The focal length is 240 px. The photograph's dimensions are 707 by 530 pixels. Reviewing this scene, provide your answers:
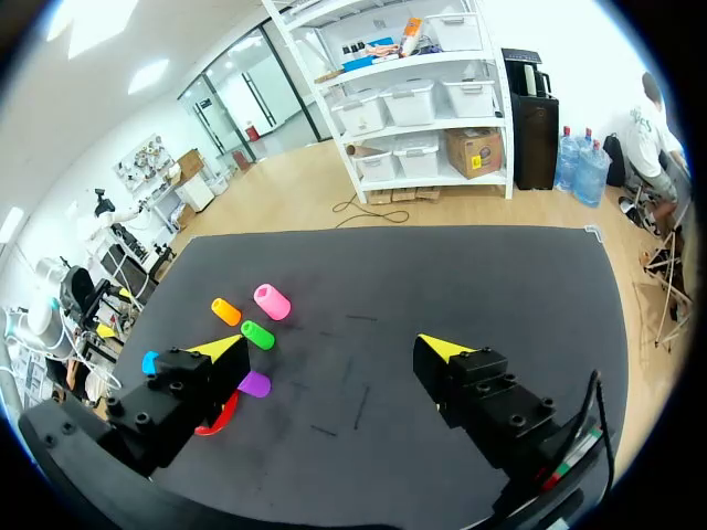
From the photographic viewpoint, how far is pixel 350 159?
149.4cm

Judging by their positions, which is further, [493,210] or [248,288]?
[493,210]

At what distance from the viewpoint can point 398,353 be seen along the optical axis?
26.1 centimetres

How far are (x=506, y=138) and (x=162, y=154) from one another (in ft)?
17.399

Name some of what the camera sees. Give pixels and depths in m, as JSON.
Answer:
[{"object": "pink cylinder", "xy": [272, 299], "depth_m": 0.343}]

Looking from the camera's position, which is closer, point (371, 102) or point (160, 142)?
point (371, 102)

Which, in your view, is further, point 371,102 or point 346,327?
point 371,102

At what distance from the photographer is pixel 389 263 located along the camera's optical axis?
36.0cm

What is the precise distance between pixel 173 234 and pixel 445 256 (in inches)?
172.61

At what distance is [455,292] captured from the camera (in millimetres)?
282

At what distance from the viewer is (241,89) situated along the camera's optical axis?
2.934m

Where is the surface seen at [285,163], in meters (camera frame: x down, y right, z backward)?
(-1.397, -0.800, -3.211)

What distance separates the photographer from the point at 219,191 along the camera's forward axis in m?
3.677

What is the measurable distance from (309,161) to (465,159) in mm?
2153

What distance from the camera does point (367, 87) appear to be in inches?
53.85

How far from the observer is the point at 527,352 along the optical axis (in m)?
0.186

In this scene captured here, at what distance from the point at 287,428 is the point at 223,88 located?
4649 mm

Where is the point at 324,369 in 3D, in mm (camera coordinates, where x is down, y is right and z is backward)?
(147, -20, -283)
